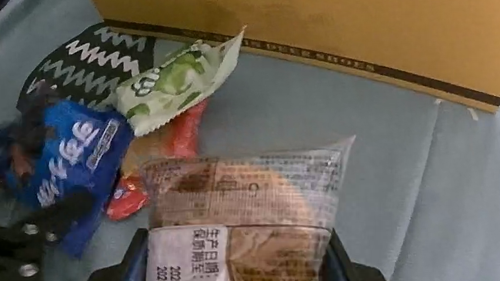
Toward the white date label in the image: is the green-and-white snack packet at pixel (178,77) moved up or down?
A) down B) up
A)
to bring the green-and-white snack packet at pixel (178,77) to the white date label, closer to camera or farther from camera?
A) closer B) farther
A)
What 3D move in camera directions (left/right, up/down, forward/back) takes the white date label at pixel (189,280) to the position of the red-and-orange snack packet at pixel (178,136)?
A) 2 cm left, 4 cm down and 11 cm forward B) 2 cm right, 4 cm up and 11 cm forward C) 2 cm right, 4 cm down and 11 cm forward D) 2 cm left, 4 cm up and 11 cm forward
D)
